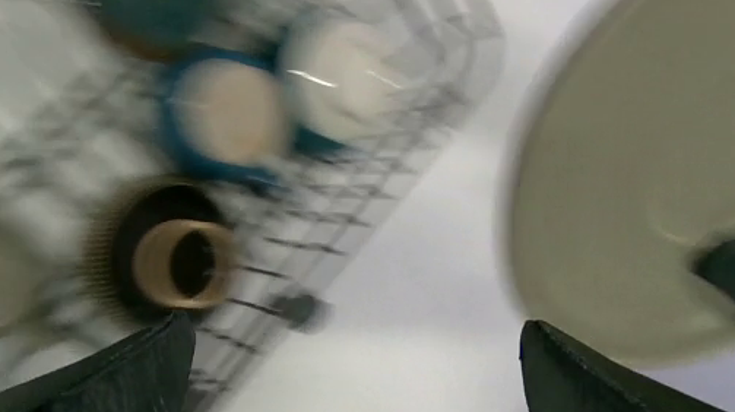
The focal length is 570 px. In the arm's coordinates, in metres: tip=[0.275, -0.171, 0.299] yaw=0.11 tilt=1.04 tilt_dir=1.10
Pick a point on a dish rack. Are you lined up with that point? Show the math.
Dish rack: pixel (34, 114)
Where the gripper would land if lowered straight down: (60, 261)
Error right in the picture ≈ -0.012 m
Error up in the picture ≈ 0.089 m
Picture right, in the arm's axes = (cos(yaw), sin(yaw)) = (cos(0.11), sin(0.11)) = (0.994, 0.110)
Picture up, in the arm's axes = (-sin(yaw), cos(yaw)) = (-0.110, 0.994)
Move = error right × picture right + error up × picture up = -0.012 × (0.994, 0.110) + 0.089 × (-0.110, 0.994) = (-0.022, 0.087) m
Goal = tip + move = (0.275, -0.171) + (-0.022, 0.087) = (0.253, -0.084) m
Distance to move = √((-0.022)² + 0.087²) = 0.090 m
Lined up (within 0.02 m)? 0.090 ≥ 0.02, so no
